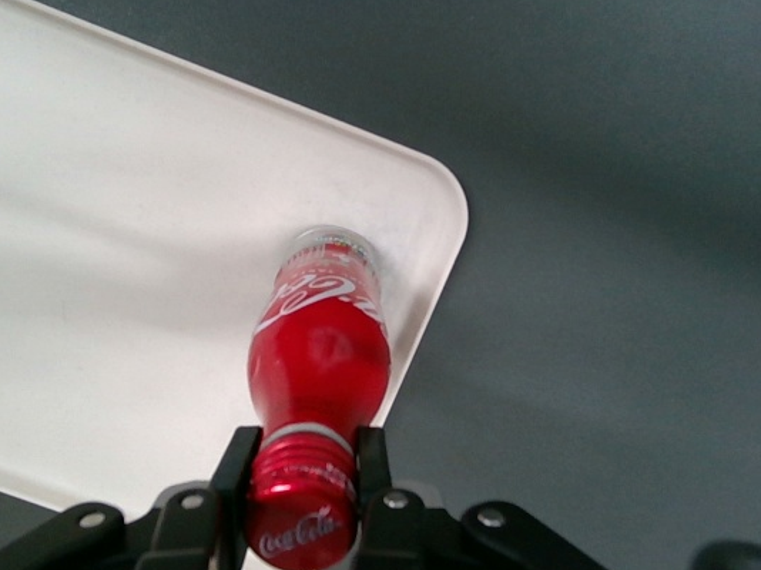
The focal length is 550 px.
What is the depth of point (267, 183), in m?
0.29
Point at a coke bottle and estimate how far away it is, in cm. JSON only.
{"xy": [317, 348], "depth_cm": 16.7}
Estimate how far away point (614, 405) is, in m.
0.32
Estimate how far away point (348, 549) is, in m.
0.12
